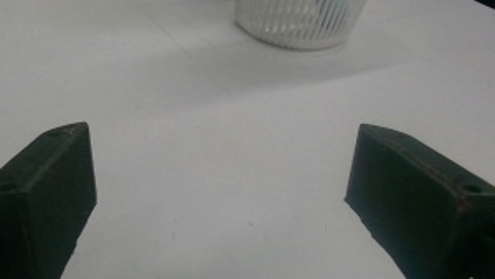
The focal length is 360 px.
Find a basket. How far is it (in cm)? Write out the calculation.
Position in the image: (304, 9)
Endpoints: (235, 10), (362, 10)
Apparent size = 362 - 235 = 127 px
Actual size ≈ 12.0 cm
Distance from the camera = focal length * actual size / apparent size = 360 * 12.0 / 127 = 34.0 cm
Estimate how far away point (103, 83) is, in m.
0.258
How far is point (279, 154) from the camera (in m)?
0.233
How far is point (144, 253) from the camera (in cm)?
16.7
